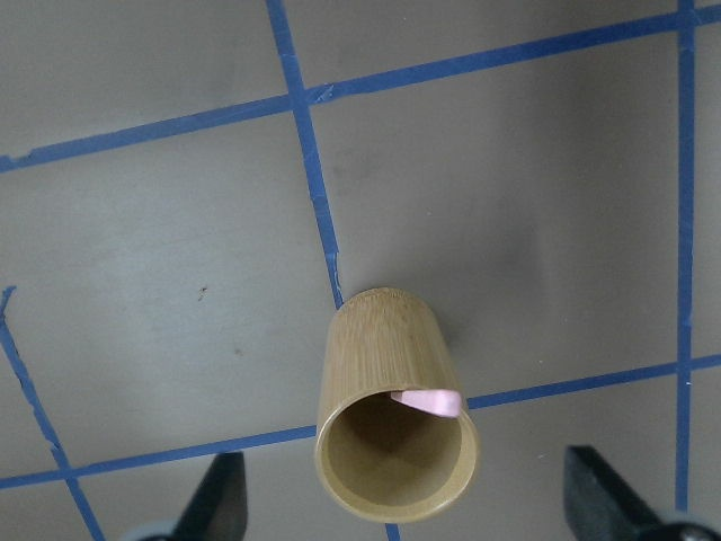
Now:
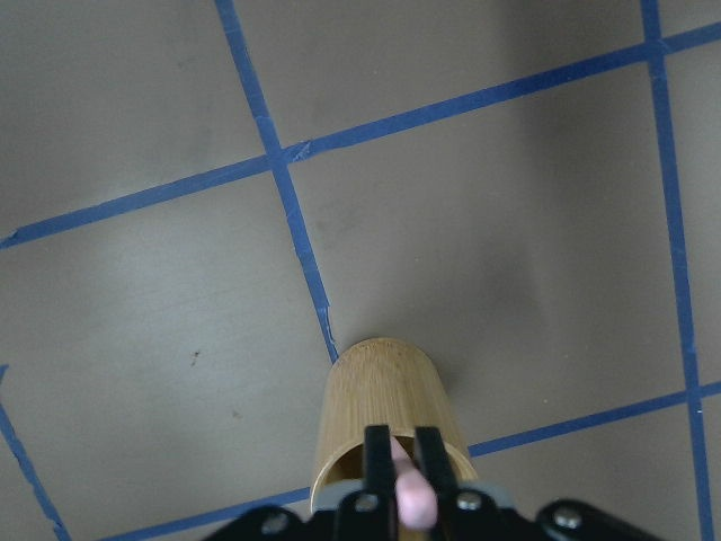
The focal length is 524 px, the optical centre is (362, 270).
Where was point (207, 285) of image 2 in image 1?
[220, 222]
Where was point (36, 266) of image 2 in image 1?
[50, 189]
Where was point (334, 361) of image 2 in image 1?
[338, 306]
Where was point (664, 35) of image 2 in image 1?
[697, 6]
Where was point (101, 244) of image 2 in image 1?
[117, 171]
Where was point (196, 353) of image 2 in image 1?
[203, 288]
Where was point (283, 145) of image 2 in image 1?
[306, 86]
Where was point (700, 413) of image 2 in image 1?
[688, 384]
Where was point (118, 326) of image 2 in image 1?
[128, 256]
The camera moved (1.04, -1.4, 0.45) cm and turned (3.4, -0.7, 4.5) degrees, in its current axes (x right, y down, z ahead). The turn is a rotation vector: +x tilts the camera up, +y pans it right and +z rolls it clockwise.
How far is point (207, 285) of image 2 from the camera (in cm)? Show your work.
Same point in image 1: (220, 222)
Lens distortion: small
With the camera's turn undone = (220, 222) rotated by (-3.4, 0.7, -4.5) degrees = (225, 264)
Disparity in y = 264 - 285 = -21 px
Pixels from centre = 264 - 270 = -6 px
Depth = (focal length * move down - pixels from centre * move ahead) / disparity = (524 * (-1.4) - (-6) * 0.45) / (-21) = (-733.6 - (-2.7)) / (-21) = -730.9 / (-21) = 34.8 cm
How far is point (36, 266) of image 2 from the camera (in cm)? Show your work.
Same point in image 1: (50, 189)
Lens distortion: small
With the camera's turn undone = (50, 189) rotated by (-3.4, 0.7, -4.5) degrees = (56, 245)
Disparity in y = 245 - 266 = -21 px
Pixels from centre = 245 - 270 = -25 px
Depth = (focal length * move down - pixels from centre * move ahead) / disparity = (524 * (-1.4) - (-25) * 0.45) / (-21) = (-733.6 - (-11.25)) / (-21) = -722.35 / (-21) = 34.4 cm
